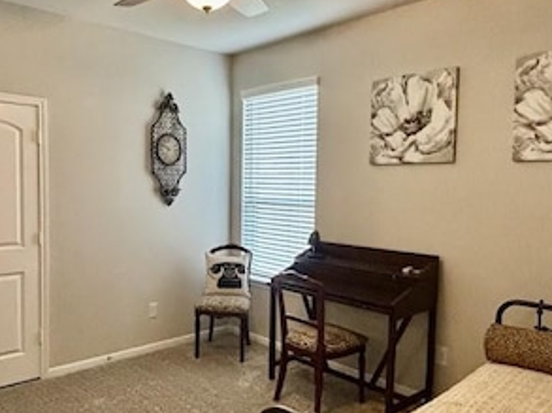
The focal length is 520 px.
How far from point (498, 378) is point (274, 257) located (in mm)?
2340

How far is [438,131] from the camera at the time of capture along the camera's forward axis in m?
3.48

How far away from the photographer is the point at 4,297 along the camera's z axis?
3.45 meters

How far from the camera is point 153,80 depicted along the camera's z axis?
13.9 ft

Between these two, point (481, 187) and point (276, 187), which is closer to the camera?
point (481, 187)

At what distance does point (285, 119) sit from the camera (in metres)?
4.48

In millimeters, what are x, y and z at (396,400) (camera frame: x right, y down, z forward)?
(764, 1274, 3480)

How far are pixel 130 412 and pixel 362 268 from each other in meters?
1.82

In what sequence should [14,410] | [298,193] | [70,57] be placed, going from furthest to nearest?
1. [298,193]
2. [70,57]
3. [14,410]

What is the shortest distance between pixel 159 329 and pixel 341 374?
1.59 m

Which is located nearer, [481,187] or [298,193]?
[481,187]

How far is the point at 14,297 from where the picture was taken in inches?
138

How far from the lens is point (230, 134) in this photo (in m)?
4.91

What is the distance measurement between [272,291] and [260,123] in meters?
1.63

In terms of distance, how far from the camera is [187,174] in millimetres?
4560

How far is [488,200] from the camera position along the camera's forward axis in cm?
329

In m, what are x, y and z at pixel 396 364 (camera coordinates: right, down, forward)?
(0.82, 1.11, 3.73)

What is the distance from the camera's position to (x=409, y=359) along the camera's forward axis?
367 centimetres

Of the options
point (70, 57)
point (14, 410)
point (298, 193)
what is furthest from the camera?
point (298, 193)

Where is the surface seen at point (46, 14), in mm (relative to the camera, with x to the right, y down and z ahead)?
(-1656, -1372, 3559)

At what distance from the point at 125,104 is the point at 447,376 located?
3.06m

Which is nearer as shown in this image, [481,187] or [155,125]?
[481,187]

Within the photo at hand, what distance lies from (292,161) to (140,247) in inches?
58.2
